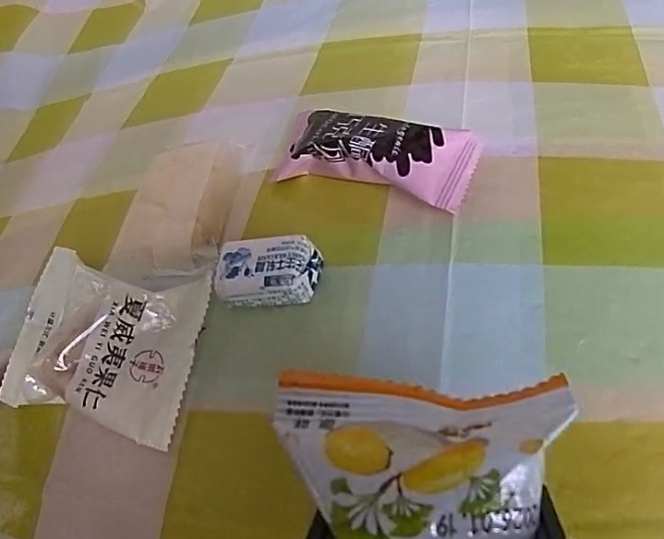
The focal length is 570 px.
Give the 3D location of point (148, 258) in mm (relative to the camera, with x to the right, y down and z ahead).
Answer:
(-70, -6, 208)

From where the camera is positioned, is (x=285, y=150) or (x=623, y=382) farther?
(x=285, y=150)

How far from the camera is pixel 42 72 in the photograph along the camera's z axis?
0.400 m

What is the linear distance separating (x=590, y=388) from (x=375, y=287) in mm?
78

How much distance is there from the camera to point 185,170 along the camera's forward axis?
0.778ft

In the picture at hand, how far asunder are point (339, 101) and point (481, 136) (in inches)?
3.01

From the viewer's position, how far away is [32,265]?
0.263m

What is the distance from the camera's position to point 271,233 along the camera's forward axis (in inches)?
8.77

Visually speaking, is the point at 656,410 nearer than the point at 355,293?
Yes

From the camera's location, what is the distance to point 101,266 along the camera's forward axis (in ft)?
0.795

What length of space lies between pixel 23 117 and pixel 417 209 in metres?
0.334

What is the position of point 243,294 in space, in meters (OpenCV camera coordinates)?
(-0.030, 0.008, 0.193)

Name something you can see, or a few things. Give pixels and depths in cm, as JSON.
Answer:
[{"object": "pink packet", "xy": [385, 158], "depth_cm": 20.2}]

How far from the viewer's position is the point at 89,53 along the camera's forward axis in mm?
399

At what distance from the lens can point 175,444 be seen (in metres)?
0.176

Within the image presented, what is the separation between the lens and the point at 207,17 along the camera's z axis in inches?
14.79

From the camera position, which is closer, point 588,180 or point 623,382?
point 623,382

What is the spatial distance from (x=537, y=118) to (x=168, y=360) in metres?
0.176
